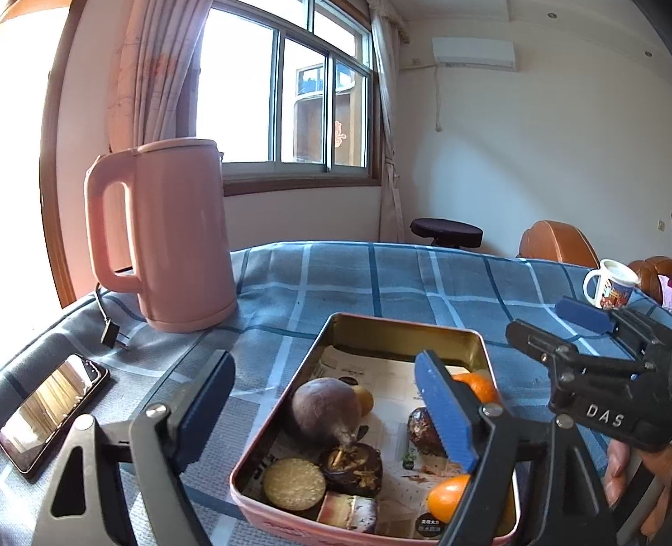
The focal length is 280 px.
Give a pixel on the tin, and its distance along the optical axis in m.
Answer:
(403, 328), 0.255 m

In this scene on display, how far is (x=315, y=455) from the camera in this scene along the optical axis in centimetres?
15.8

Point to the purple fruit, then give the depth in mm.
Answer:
(326, 407), 151 mm

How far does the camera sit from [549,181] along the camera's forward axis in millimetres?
1774

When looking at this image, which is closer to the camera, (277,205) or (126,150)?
(126,150)

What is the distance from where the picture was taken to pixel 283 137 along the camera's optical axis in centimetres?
144.2

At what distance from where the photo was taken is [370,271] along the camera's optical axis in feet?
1.356

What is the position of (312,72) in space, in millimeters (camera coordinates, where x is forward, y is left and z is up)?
(1482, 142, 1333)

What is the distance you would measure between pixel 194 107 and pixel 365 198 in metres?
1.554

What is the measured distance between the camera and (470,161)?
2136 mm

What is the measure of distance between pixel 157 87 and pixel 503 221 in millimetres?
2584

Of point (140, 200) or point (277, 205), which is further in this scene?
point (277, 205)

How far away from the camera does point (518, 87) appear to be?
1.623 metres

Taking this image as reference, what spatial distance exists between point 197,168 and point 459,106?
2579 millimetres

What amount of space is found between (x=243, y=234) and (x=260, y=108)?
692 mm

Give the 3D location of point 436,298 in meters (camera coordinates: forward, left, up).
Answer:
(0.374, -0.143, -0.035)

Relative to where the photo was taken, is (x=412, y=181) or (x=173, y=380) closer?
(x=173, y=380)

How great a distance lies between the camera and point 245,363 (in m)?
0.249

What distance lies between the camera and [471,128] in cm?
202.7
